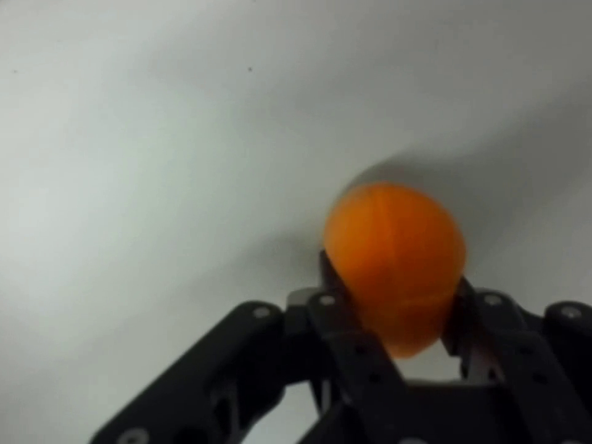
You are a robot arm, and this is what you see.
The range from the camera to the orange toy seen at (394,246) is 5.6 inches.
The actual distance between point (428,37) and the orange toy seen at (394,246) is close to 3.0 inches.
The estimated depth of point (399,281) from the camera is 5.4 inches.
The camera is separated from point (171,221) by 6.7 inches.
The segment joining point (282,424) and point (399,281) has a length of 3.9 inches.
